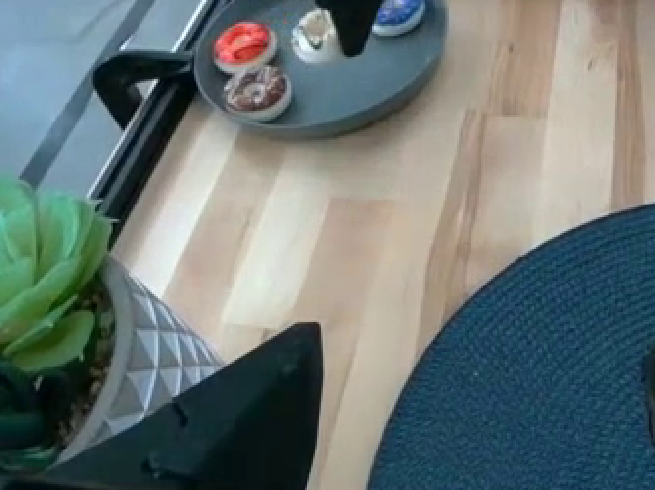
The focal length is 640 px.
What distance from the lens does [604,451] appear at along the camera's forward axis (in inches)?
11.25

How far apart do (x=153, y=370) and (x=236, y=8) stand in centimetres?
37.0

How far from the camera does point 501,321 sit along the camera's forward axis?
1.103 ft

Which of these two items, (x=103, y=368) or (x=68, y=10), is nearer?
(x=103, y=368)

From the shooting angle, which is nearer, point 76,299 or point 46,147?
point 76,299

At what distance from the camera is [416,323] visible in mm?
355

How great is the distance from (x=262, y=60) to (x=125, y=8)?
79.46 inches

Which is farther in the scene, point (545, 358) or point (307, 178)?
point (307, 178)

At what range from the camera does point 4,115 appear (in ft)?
6.982

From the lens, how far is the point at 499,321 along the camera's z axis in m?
0.336

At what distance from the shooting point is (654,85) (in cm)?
40.0

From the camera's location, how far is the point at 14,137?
2.051m

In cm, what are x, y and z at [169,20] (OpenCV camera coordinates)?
(-50.4, -73.6, 219.9)

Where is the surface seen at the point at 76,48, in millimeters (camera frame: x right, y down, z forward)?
(-804, -644, 2240)

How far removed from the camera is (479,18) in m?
0.484

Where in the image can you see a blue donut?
(400, 12)

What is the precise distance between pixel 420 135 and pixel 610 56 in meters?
0.147

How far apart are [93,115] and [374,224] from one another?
1.801 m
